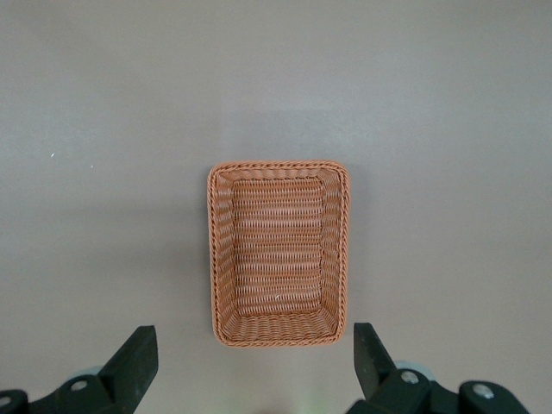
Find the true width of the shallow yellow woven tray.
0.241 m.
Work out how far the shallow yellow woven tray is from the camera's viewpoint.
0.635 m.
